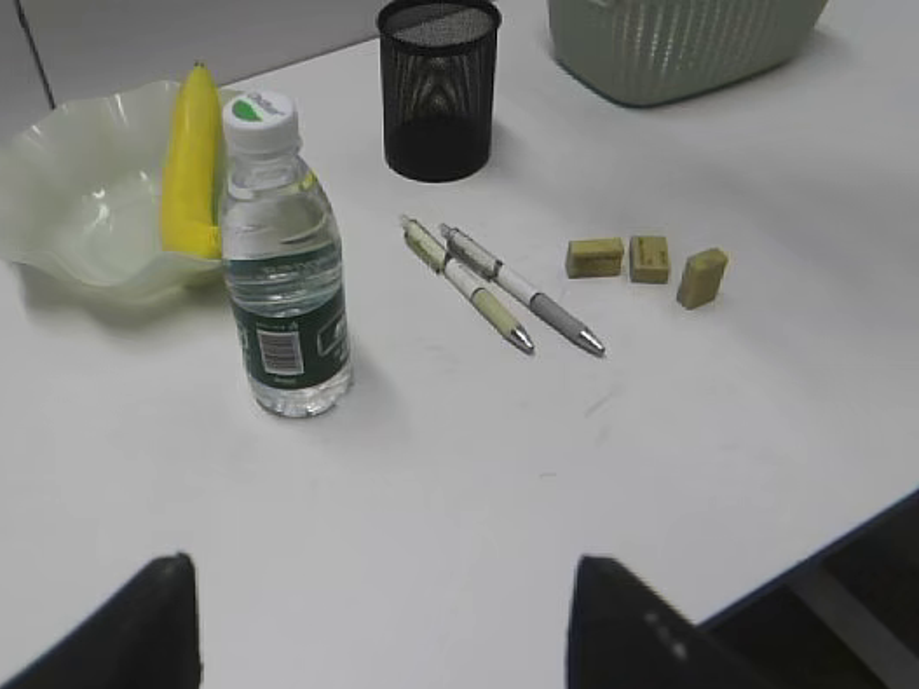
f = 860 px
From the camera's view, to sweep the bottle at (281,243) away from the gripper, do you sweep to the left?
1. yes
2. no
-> 1.
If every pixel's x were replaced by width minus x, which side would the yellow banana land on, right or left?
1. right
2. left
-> 1.
